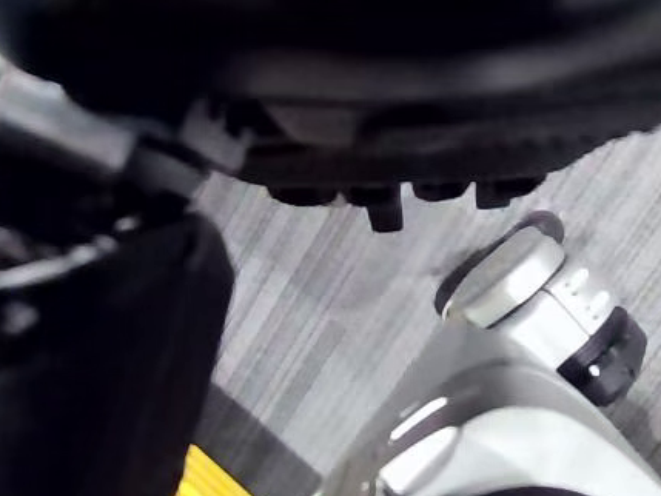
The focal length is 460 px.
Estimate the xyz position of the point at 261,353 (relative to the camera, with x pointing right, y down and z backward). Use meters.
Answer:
(-0.107, 0.167, -0.733)

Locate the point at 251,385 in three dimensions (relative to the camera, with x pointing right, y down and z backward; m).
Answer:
(-0.123, 0.220, -0.738)

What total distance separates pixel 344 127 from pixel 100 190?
1.20 inches

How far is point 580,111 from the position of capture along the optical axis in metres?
0.062

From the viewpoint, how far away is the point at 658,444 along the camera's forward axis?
1.796 feet

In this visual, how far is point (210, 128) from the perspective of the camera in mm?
64

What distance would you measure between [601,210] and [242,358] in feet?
1.827

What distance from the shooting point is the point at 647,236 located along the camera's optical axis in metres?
0.552

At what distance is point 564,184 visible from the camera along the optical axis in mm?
581

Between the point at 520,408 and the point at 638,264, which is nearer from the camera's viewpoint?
the point at 520,408

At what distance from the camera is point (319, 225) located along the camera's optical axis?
2.303 feet

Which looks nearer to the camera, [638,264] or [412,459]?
[412,459]

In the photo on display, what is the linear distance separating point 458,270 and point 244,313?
33.9cm

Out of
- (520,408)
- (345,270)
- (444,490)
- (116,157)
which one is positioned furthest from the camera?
(345,270)

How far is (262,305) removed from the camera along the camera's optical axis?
73.2 centimetres

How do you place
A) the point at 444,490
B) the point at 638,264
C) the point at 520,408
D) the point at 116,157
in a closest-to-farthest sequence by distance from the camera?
the point at 116,157 → the point at 444,490 → the point at 520,408 → the point at 638,264

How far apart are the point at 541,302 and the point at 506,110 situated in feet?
0.770

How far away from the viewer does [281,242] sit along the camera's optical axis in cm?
72.3

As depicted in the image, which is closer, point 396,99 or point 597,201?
point 396,99

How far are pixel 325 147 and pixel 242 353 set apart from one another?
712 millimetres

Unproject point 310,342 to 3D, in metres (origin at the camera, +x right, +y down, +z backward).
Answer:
(-0.029, 0.145, -0.706)

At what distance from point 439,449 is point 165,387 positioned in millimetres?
76

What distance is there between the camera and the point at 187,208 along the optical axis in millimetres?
68
